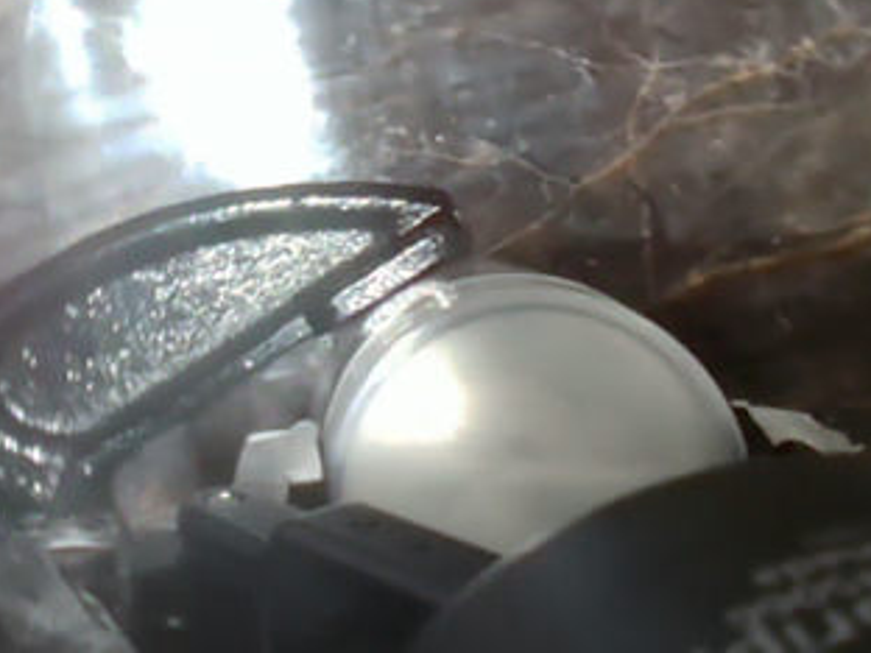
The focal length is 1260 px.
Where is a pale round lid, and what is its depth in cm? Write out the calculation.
Pixel: (531, 403)
Edge pixels: (330, 479), (669, 334)
Size in pixels = sqrt((669 - 330)^2 + (479 - 334)^2) = 369 px
Real size: about 6.0 cm
Depth = focal length * real size / size in pixels = 1260 * 6.0 / 369 = 20.5 cm
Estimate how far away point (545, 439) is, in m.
0.20
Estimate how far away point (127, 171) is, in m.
0.27
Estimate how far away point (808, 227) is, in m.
0.27
